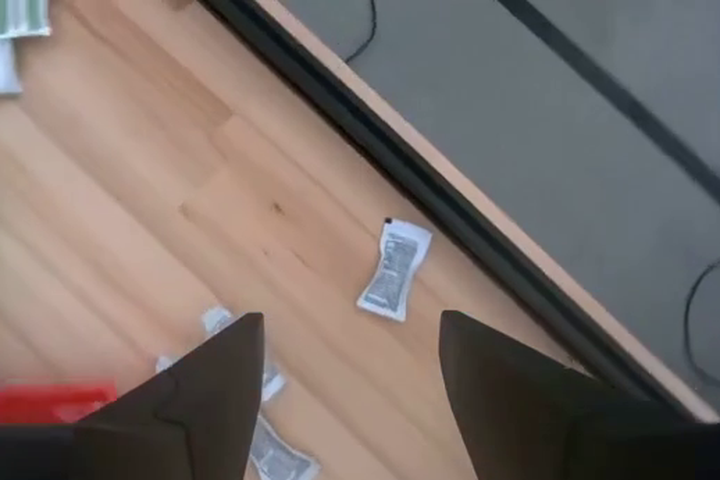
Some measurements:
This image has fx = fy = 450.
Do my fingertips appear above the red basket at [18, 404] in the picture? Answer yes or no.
Yes
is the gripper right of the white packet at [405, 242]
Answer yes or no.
No
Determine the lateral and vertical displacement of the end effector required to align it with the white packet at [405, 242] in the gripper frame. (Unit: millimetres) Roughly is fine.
47 mm to the right / 39 mm down
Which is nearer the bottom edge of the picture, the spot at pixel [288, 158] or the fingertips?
The fingertips
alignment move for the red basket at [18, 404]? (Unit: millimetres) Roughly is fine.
158 mm to the left / 93 mm down
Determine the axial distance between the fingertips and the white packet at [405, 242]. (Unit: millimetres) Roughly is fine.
Approx. 176 mm
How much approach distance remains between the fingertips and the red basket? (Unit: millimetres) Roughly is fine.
Approx. 86 mm
